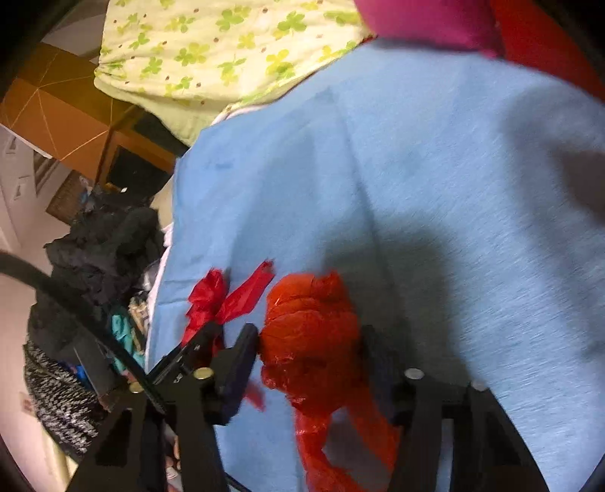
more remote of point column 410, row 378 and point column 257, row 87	Point column 257, row 87.
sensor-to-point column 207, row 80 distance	20.8 inches.
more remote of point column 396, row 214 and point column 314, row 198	Point column 314, row 198.
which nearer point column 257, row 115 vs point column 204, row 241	Point column 204, row 241.
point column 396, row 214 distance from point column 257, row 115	19.9 inches.
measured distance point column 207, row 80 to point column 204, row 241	24.1 inches.
